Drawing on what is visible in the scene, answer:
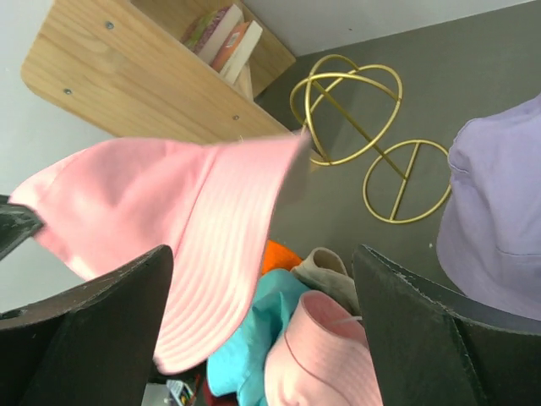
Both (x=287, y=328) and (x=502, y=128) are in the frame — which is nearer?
(x=502, y=128)

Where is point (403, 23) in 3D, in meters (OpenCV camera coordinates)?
(0.257, -0.352, 0.633)

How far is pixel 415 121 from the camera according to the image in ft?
1.804

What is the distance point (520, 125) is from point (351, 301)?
0.270 m

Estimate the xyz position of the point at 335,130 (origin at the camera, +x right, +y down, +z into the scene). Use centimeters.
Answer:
(13.2, -15.3, 67.5)

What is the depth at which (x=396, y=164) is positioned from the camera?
0.546 metres

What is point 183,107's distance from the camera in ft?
1.708

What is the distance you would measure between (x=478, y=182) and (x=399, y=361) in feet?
0.545

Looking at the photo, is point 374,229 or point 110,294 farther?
point 374,229

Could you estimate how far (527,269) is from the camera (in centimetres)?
19.9

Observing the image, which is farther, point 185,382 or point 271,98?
point 271,98

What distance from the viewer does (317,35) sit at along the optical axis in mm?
779

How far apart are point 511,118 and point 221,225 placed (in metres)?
0.209

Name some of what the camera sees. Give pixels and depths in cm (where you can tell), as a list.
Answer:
- gold wire globe (355, 110)
- lavender hat (499, 228): 20.1 cm

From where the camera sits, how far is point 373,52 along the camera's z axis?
687 millimetres

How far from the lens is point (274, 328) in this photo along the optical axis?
0.378 m

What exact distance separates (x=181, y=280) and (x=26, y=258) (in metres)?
0.711

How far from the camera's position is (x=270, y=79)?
3.024 ft
